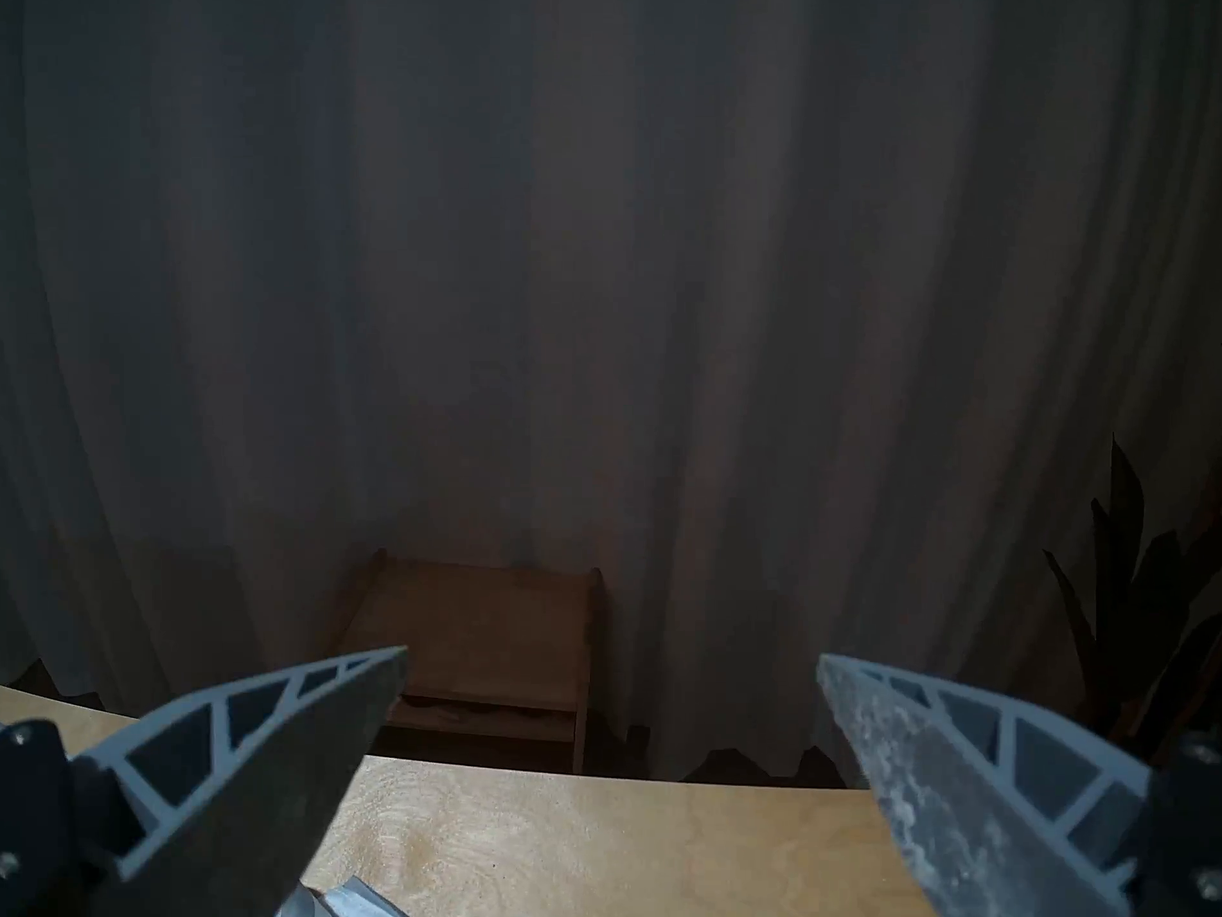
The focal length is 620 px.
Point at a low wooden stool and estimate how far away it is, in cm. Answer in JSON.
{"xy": [500, 639], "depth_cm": 94.5}
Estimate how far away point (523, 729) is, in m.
0.846
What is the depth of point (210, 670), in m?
1.138
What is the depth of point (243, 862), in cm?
6.5
